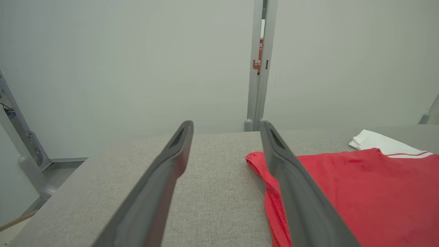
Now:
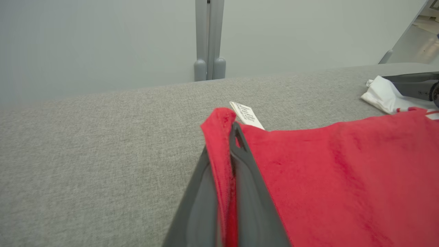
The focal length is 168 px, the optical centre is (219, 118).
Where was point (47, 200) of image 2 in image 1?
[196, 166]
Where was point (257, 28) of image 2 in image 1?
[291, 99]
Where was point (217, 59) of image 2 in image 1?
[261, 119]
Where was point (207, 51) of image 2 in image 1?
[254, 114]
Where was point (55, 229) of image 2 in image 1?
[202, 174]
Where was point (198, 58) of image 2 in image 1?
[247, 118]
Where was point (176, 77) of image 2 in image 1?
[231, 130]
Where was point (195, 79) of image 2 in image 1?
[244, 132]
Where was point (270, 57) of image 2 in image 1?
[303, 118]
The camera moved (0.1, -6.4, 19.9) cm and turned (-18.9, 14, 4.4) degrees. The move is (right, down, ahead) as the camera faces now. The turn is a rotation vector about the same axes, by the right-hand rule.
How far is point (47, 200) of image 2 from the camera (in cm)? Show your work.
Match in image 1: (196, 166)
Lens distortion: too large to triangulate
Depth ≈ 10.6 cm
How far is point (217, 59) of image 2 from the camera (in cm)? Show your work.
Match in image 1: (261, 119)
Lens distortion: small
Without the rotation = (261, 119) rotated by (18.9, -14, -4.4) degrees = (218, 60)
Shift in x = 218 - 217 = 1 px, too small to triangulate
Depth ≈ 55.8 cm
